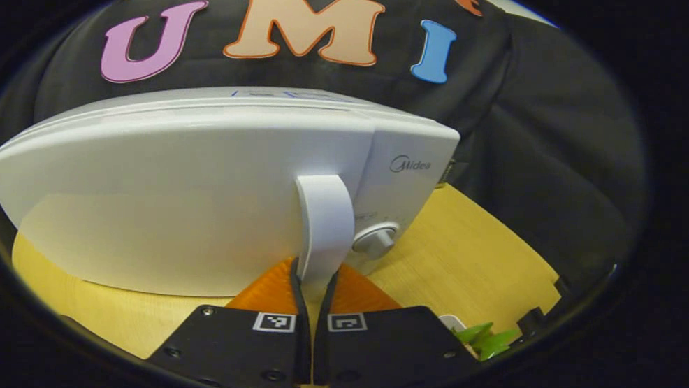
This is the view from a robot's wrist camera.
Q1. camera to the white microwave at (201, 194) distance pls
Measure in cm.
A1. About 8.9 centimetres.

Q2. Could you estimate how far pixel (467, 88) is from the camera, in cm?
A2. Around 53.6 centimetres.

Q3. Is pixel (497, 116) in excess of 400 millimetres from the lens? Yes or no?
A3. yes

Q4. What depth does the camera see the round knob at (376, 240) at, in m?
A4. About 0.166 metres.

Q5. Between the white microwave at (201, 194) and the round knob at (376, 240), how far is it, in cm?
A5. I get 12.6 centimetres.

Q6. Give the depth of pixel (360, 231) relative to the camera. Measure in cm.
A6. Maybe 16.2 centimetres.

